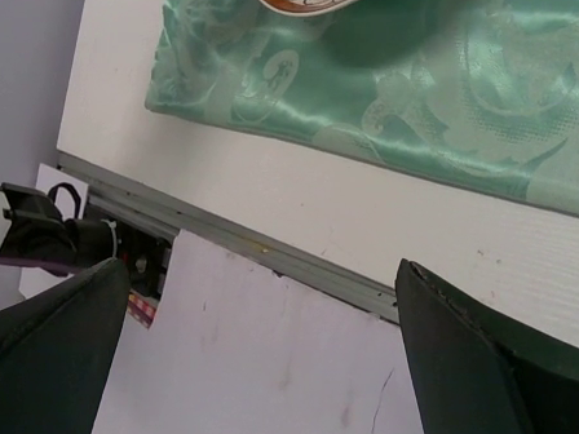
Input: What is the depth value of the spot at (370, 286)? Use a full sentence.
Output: The z-distance from the camera to the spot at (370, 286) is 0.376 m.
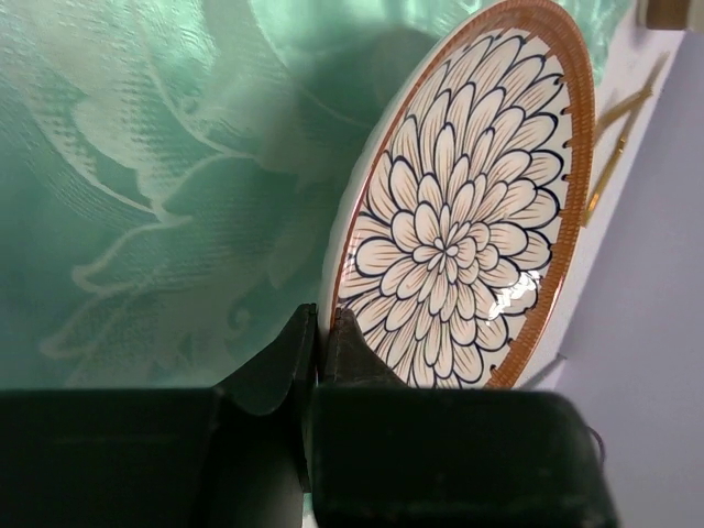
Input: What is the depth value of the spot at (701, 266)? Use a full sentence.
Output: The z-distance from the camera to the spot at (701, 266) is 0.588 m.
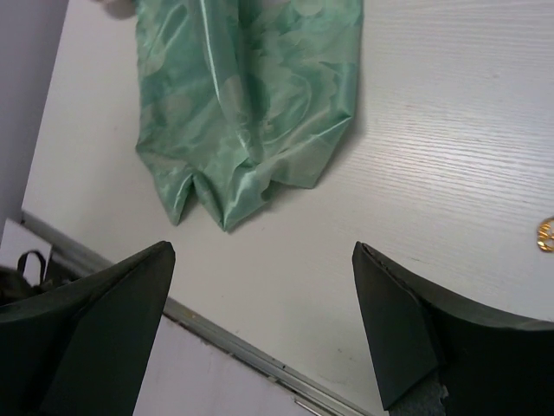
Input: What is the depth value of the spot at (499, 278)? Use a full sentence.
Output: The z-distance from the camera to the spot at (499, 278) is 0.282 m.
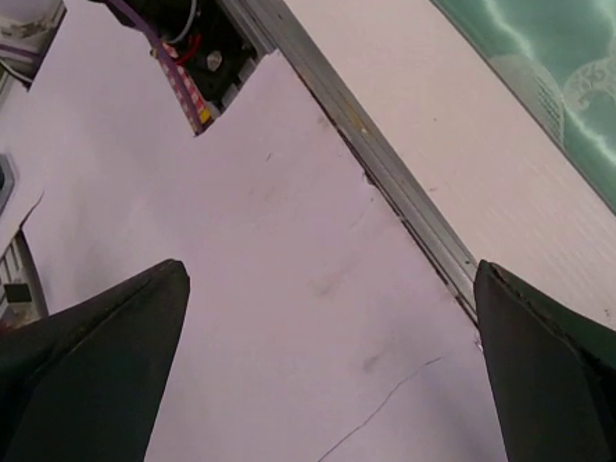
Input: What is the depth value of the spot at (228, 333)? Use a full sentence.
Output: The z-distance from the camera to the spot at (228, 333) is 0.483 m.
